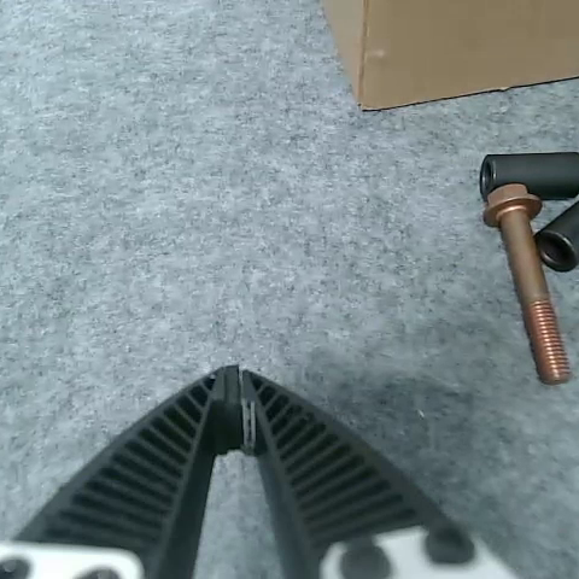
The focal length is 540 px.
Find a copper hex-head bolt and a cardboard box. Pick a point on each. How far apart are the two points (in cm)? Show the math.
Copper hex-head bolt: at (512, 208), depth ~ 20.5 cm
Cardboard box: at (408, 51), depth ~ 22.8 cm
Difference across the image ~ 7.6 cm
Depth difference = 22.8 - 20.5 = 2.3 cm
Total distance = sqrt(difference across the image**2 + depth difference**2) = sqrt(7.6**2 + 2.3**2) = 7.9 cm
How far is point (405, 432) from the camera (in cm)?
17.9
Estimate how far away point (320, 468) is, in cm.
9.9
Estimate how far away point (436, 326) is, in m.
0.20
